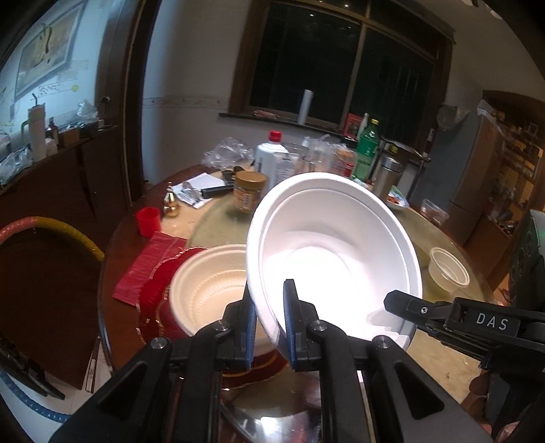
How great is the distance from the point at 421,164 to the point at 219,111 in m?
1.580

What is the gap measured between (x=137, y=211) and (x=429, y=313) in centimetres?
56.8

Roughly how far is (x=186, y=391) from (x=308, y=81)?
5.977 feet

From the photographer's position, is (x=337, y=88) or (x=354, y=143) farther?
(x=337, y=88)

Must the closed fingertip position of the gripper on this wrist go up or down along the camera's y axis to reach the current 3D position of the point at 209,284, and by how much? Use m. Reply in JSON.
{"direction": "down", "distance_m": 0.032}

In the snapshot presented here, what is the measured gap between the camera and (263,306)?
94 millimetres

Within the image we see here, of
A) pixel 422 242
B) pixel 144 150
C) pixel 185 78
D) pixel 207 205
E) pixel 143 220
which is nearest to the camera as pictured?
pixel 143 220

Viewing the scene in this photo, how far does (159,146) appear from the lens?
4.977 feet

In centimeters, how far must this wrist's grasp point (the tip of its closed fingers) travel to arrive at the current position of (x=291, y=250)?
4.3

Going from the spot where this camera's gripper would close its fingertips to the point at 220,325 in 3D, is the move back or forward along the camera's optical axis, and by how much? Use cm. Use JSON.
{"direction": "back", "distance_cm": 5.4}

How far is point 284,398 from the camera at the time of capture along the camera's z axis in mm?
200

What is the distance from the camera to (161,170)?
1.643 metres

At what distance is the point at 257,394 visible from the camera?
0.201 meters

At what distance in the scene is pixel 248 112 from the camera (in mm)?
1464

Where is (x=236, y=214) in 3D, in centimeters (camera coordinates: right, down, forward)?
(-8.4, -4.0, 51.1)

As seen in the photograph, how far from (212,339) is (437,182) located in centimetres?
198.2

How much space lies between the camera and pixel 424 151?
58.40 inches

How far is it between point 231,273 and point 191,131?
1590 mm

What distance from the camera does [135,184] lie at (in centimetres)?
143.5

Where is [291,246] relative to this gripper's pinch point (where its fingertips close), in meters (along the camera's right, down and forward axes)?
(0.017, -0.022, 0.035)

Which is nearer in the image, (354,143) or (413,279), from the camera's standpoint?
(413,279)

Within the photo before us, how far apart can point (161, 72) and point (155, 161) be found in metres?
0.800

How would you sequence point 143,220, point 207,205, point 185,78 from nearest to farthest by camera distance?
point 143,220 → point 207,205 → point 185,78

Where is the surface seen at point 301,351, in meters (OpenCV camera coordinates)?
(0.011, 0.044, 0.066)

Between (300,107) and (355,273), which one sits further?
(300,107)

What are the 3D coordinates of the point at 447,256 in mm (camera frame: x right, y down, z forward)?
(487, 72, 423)

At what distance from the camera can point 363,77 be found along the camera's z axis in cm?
127.2
